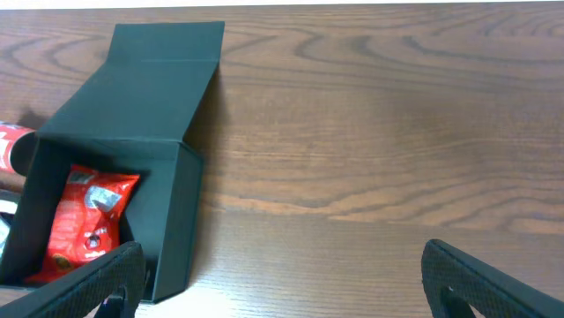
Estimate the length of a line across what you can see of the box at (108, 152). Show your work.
Actual size: about 20.9 cm
Opposite edges: (38, 143), (202, 166)
Size in the image = sqrt((202 - 38)^2 + (166 - 143)^2) = 166 px
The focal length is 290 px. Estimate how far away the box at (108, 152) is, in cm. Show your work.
Depth = focal length * actual size / size in the image = 290 * 20.9 / 166 = 36.5 cm
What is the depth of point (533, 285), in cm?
33.5
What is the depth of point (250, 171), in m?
0.408
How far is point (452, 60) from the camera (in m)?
0.424
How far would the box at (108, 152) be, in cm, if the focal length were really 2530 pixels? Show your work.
Depth = focal length * actual size / size in the image = 2530 * 20.9 / 166 = 318.5 cm
